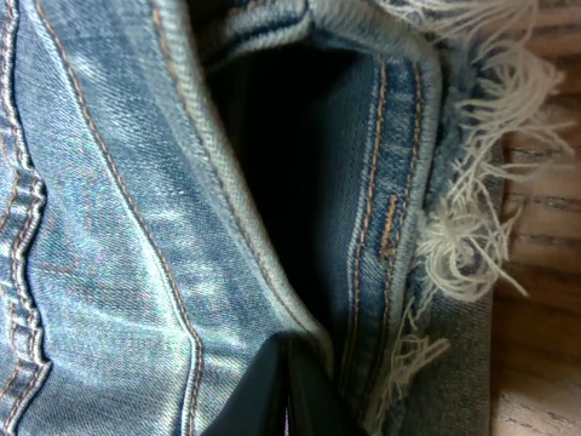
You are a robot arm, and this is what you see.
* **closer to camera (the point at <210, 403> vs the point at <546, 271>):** point at <546, 271>
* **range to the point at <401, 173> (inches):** 3
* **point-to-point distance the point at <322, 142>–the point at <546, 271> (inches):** 2
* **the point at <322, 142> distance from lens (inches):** 4
